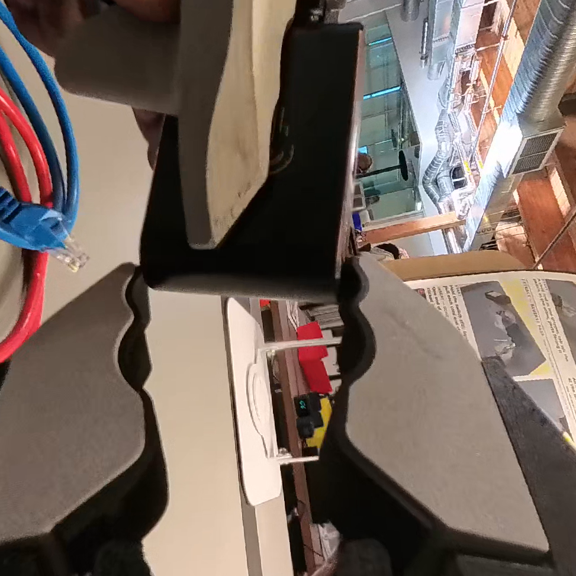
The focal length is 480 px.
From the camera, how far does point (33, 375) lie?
8.4cm

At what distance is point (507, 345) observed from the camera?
2.014 feet

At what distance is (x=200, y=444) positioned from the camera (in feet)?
1.272

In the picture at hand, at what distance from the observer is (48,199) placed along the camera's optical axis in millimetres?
226

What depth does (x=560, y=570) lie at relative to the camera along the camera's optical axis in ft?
0.200

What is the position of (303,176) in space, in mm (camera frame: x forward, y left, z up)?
(115, -3, 26)

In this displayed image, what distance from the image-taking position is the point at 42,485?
0.214ft

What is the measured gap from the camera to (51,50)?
0.545 ft

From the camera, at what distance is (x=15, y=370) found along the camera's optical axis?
0.277 ft

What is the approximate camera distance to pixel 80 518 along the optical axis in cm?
6.2
